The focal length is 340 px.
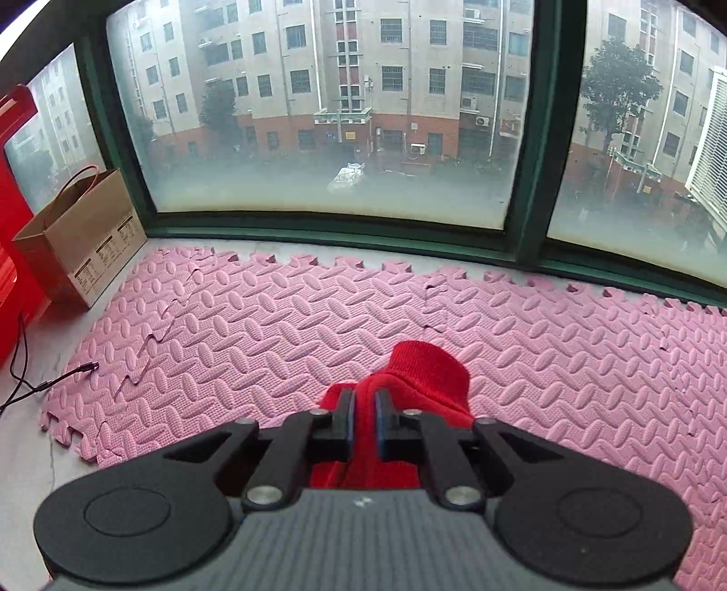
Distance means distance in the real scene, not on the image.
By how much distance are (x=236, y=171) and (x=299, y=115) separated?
0.431 ft

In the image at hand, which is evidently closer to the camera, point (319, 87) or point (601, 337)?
point (601, 337)

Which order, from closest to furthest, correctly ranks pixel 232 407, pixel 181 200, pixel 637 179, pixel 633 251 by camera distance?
1. pixel 232 407
2. pixel 637 179
3. pixel 633 251
4. pixel 181 200

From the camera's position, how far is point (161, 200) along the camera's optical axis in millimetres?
484

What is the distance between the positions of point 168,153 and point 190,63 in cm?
15.5

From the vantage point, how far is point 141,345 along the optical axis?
12.30 inches

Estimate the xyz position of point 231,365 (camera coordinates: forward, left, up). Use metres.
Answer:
(0.293, 0.121, -0.047)

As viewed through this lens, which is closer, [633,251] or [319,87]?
[319,87]

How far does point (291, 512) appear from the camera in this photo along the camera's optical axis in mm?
50

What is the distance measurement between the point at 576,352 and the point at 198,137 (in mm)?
542

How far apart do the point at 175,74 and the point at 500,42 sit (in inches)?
15.99

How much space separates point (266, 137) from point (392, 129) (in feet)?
0.536

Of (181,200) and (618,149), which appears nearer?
(618,149)

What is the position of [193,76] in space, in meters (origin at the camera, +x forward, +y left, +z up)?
(0.320, 0.223, 0.314)

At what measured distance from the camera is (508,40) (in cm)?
23.4

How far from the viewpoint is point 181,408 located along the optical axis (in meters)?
0.263

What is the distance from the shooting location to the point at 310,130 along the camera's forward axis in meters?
0.366

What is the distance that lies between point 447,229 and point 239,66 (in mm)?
340

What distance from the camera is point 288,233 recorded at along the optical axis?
0.429m

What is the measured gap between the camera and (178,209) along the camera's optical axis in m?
0.493

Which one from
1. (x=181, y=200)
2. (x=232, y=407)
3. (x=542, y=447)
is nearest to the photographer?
(x=542, y=447)

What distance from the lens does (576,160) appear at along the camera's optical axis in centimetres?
30.6

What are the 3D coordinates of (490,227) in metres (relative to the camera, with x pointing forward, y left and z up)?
(0.405, -0.165, 0.113)
